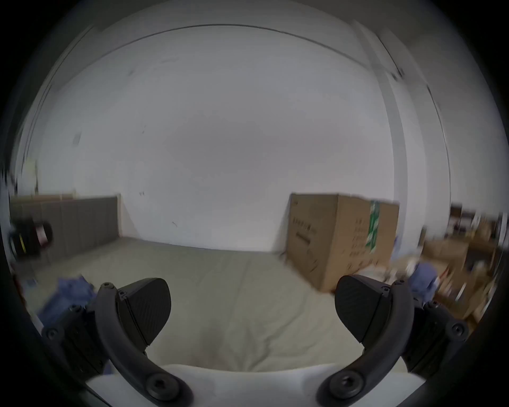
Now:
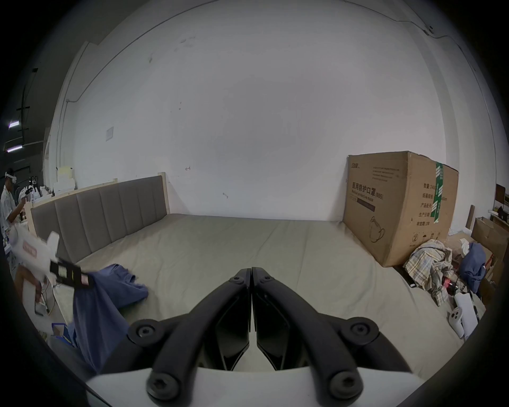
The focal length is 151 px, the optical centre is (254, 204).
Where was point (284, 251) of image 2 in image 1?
[224, 280]
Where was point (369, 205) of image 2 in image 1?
[305, 239]
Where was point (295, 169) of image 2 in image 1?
[241, 205]
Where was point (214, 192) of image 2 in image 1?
[164, 220]
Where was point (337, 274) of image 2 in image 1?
[270, 301]
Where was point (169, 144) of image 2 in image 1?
[128, 166]
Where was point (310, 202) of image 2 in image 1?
[253, 234]
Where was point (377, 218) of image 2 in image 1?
[312, 251]
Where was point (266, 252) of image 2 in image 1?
[207, 280]
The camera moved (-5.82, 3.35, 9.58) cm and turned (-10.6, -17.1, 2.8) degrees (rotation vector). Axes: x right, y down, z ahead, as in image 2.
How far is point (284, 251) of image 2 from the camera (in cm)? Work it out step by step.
In image 1: (224, 280)
Lens distortion: too large to triangulate
Estimated depth ≈ 68.5 cm
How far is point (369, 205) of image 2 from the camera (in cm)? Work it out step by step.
In image 1: (305, 239)
Lens distortion: too large to triangulate
Estimated depth ≈ 67.0 cm
